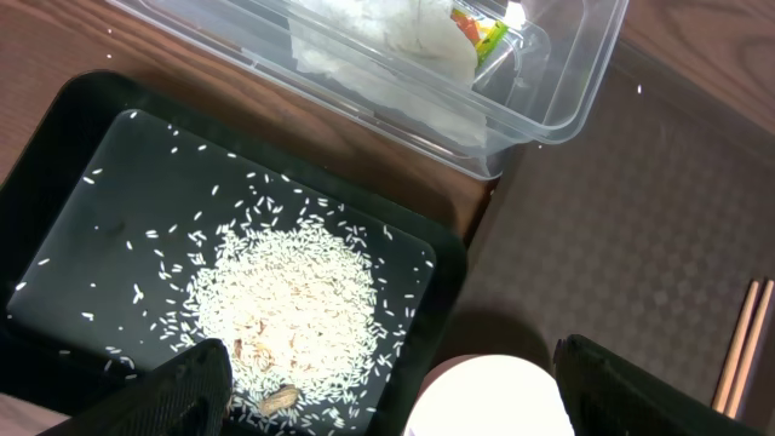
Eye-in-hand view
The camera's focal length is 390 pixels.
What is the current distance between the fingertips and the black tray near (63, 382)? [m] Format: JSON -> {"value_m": 0.260}
